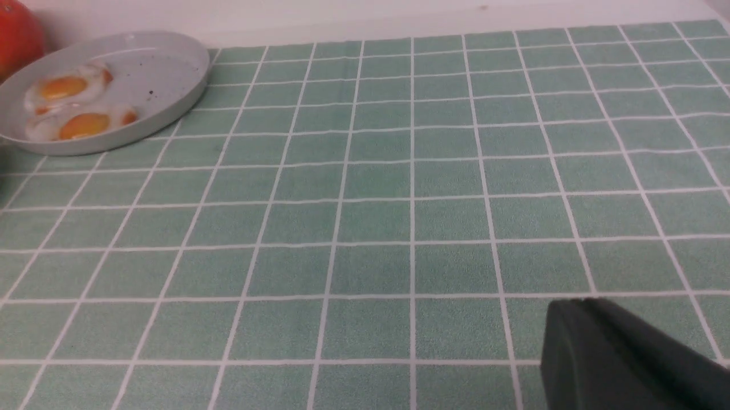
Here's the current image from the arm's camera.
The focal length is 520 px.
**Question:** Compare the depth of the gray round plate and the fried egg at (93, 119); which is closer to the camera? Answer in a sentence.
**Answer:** Of the gray round plate and the fried egg at (93, 119), the lower depth value goes to the fried egg.

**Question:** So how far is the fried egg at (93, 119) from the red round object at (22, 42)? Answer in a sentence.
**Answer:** Between the fried egg at (93, 119) and the red round object at (22, 42), the distance is 0.140 meters.

